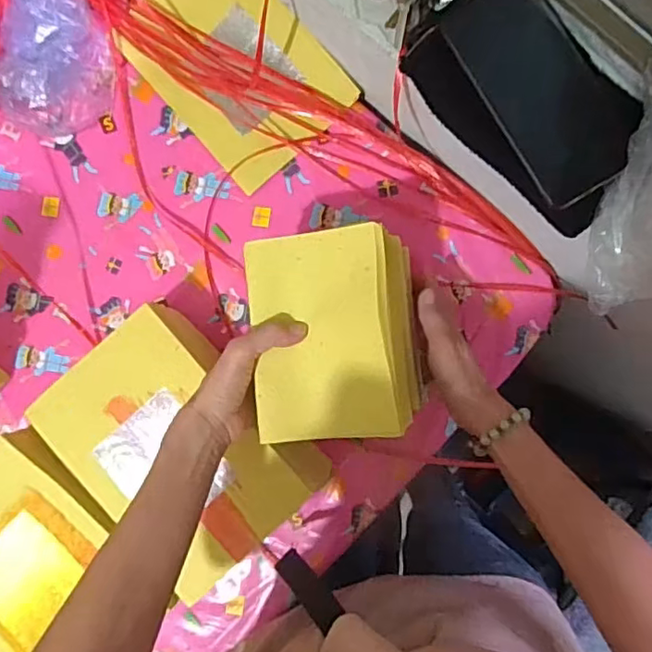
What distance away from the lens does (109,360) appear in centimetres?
54.9

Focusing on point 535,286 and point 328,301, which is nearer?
point 328,301

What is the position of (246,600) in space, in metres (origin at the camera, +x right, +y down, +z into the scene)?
(-0.080, 0.279, 0.613)

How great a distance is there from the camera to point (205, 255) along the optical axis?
608 millimetres

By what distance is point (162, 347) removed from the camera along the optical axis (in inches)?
21.40

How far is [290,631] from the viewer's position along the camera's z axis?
49.2 cm

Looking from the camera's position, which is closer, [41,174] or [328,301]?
[328,301]

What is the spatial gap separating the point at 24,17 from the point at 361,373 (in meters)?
0.465

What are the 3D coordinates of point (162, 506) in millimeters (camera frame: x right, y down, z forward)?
(-116, 128, 426)

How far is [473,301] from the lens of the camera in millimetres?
591

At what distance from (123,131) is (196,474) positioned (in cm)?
37.7

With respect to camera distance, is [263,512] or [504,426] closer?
[504,426]

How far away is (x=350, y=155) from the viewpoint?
0.597 m

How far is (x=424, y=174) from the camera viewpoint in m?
0.586

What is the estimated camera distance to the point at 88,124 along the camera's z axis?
613mm

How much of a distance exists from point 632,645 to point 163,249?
20.61 inches

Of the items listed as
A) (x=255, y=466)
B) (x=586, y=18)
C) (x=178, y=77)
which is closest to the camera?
(x=586, y=18)

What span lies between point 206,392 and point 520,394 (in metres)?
0.858

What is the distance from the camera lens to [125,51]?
1.987 ft

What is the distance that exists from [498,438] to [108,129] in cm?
49.5

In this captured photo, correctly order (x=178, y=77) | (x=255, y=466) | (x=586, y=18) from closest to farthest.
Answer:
(x=586, y=18), (x=255, y=466), (x=178, y=77)

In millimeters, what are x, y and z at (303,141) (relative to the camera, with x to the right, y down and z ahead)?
(-23, -192, 599)

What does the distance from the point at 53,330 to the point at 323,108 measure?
36.5cm
